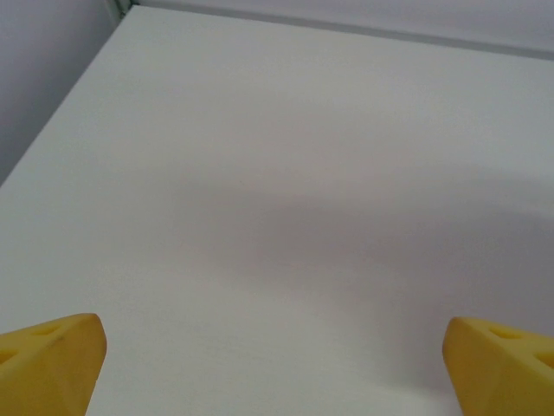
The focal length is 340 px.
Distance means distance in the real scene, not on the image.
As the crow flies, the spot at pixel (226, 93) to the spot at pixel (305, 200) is 162 millimetres.
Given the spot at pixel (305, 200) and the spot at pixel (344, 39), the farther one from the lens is the spot at pixel (344, 39).
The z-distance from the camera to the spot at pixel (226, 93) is 386 millimetres.
